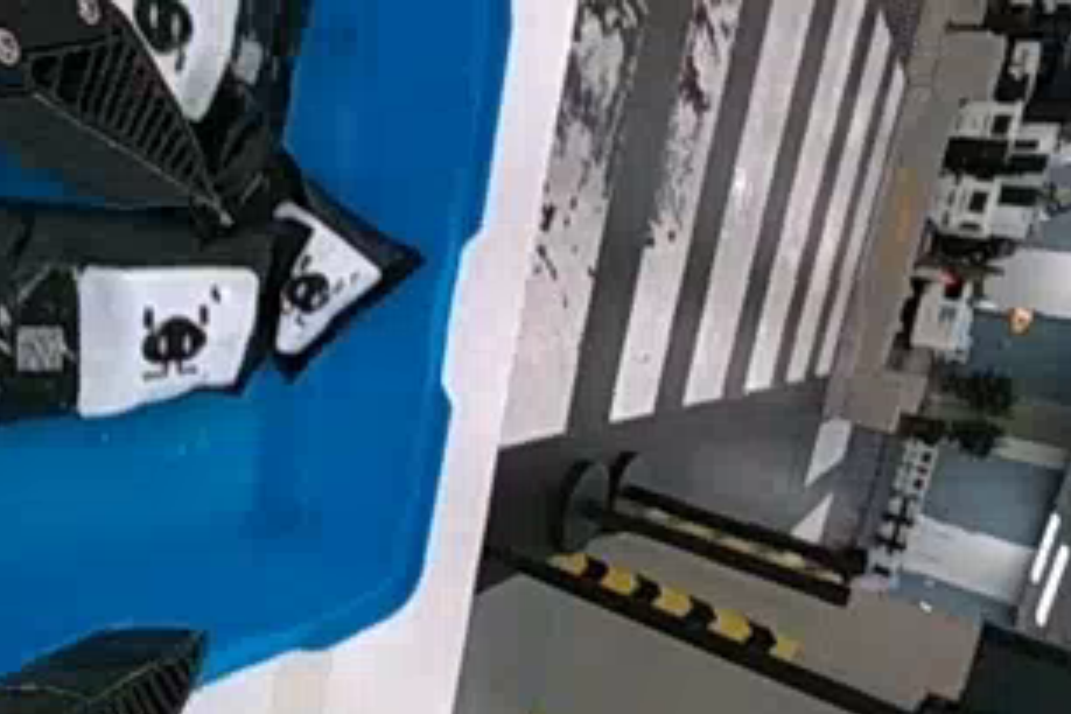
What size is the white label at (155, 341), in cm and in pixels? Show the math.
Physical size ≈ 6.5 cm
Edges: (82, 341), (250, 341)
Apparent size = 250 - 82 = 168 px
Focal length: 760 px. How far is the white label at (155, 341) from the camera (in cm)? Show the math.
Depth = focal length · physical size / apparent size = 760 · 6.5 / 168 = 29.4 cm
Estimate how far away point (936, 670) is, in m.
2.241
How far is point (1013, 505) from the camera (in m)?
10.293
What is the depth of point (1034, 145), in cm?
778.3
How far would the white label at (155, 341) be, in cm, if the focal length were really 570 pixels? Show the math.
Depth = focal length · physical size / apparent size = 570 · 6.5 / 168 = 22.1 cm
